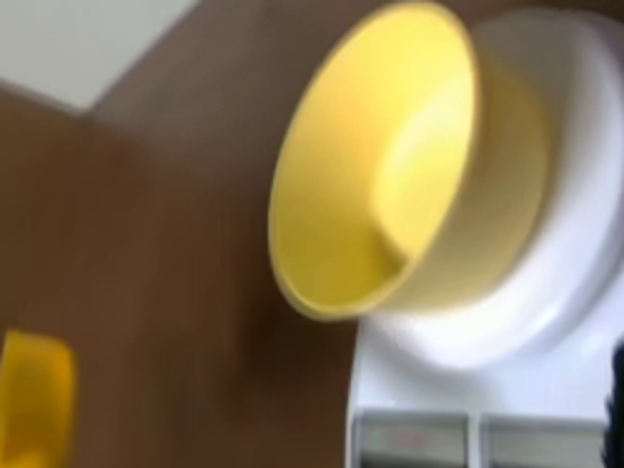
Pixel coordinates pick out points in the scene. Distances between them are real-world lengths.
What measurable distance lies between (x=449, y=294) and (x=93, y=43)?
723 millimetres

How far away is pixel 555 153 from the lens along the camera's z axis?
0.946 feet

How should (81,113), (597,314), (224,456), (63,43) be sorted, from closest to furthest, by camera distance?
(597,314), (224,456), (63,43), (81,113)

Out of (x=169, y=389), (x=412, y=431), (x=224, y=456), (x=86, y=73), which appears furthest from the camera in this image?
(x=86, y=73)

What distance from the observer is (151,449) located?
58.0 centimetres

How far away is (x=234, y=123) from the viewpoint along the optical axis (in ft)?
2.042

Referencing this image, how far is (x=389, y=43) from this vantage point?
1.055ft

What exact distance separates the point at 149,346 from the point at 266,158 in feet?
0.624

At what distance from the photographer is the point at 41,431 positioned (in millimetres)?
312

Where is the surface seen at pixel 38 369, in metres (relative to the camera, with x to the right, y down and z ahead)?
(-0.111, 0.055, 0.322)

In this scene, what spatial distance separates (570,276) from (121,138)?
67.9cm

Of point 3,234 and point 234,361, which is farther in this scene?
point 3,234

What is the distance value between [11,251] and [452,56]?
0.812 metres

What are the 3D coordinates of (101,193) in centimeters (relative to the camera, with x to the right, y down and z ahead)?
(-23.4, -4.4, 87.9)

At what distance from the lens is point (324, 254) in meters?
0.342

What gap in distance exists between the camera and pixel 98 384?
710mm

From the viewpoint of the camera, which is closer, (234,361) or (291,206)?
(291,206)

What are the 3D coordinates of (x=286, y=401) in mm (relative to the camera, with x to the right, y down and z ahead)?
(-16, 90, 455)

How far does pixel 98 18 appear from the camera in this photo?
2.803 feet

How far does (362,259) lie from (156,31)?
598 millimetres

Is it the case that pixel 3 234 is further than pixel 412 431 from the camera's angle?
Yes

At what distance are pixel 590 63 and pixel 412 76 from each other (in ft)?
0.230

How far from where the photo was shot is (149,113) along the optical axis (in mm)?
824
